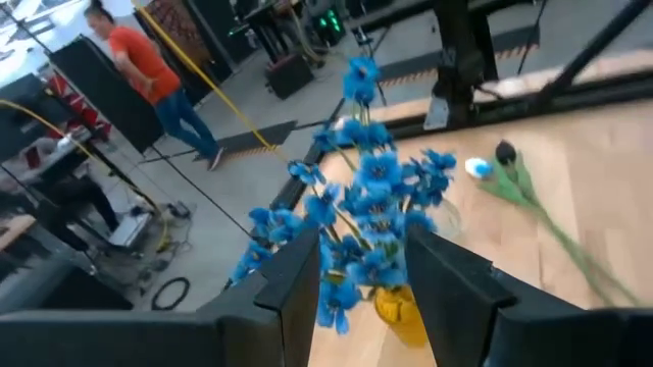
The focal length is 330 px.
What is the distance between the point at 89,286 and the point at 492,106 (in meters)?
2.618

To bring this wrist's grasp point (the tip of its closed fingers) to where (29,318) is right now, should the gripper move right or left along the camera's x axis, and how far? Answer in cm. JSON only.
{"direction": "left", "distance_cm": 4.3}

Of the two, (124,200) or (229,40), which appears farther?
(229,40)

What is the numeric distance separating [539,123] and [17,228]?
2996 mm

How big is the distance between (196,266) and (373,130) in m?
2.413

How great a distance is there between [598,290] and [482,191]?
225 mm

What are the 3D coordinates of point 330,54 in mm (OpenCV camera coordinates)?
(14, -1968, 4907)

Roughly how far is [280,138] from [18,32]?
2.682m

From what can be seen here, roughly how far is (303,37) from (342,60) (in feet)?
2.321

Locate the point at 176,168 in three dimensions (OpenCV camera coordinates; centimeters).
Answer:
(-189.8, -22.4, 408.4)

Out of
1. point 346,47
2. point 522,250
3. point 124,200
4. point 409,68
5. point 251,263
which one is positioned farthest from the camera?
point 346,47

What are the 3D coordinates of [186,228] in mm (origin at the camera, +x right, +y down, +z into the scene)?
(-1261, 372, 2908)

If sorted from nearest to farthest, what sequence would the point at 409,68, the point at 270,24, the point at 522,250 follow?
the point at 522,250 < the point at 409,68 < the point at 270,24

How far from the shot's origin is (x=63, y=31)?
3385 millimetres

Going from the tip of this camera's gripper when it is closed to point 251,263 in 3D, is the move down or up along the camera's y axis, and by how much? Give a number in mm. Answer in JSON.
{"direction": "down", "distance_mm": 49}

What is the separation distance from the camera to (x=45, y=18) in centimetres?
327.8

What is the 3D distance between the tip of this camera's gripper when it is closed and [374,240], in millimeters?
103

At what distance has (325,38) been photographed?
198.88 inches

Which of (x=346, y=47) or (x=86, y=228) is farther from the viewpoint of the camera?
(x=346, y=47)

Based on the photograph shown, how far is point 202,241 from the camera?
2640mm

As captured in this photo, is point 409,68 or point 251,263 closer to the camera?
point 251,263

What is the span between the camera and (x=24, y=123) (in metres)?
2.674

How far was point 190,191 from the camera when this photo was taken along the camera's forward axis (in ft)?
11.421

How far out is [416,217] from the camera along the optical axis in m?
0.258

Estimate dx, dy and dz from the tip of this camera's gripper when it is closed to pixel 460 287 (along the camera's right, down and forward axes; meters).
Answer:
(0.017, 0.002, -0.041)

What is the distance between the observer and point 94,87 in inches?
141.94

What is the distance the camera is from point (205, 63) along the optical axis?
550.6cm
